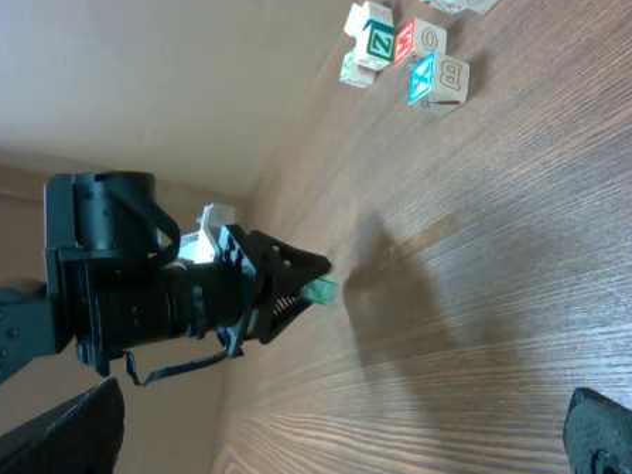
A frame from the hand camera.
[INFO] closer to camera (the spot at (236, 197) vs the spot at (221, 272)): The spot at (221, 272)
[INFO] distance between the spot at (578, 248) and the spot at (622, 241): 2.2 centimeters
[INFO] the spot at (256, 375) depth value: 71.4 centimeters
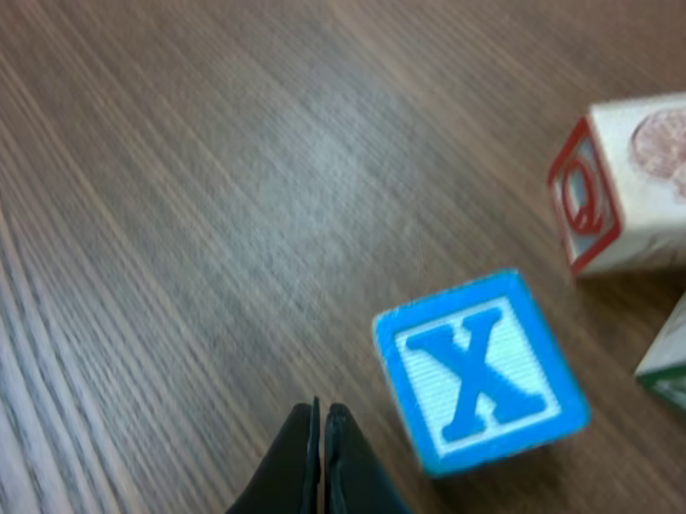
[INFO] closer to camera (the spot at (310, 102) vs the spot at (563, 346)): The spot at (563, 346)
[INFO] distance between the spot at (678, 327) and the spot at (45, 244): 16.9 centimeters
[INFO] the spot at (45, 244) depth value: 13.8 centimeters
